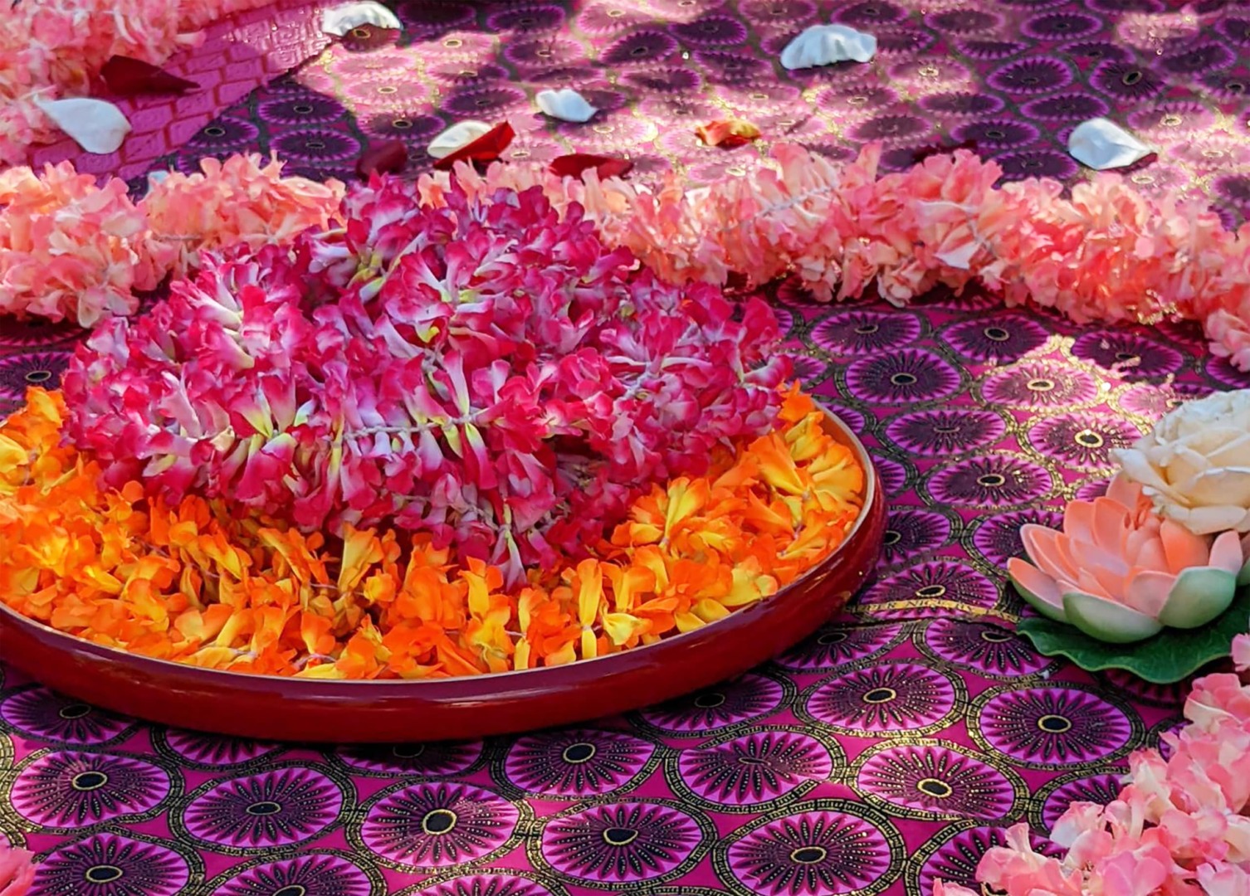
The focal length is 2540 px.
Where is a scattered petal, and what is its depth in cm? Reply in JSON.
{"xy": [827, 46], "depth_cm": 144.7}
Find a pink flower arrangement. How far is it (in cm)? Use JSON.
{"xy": [427, 379], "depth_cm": 94.3}
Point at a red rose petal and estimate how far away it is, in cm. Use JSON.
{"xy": [141, 78], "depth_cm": 138.5}
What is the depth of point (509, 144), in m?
1.36
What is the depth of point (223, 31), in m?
1.47
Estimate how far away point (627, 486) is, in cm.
96.5
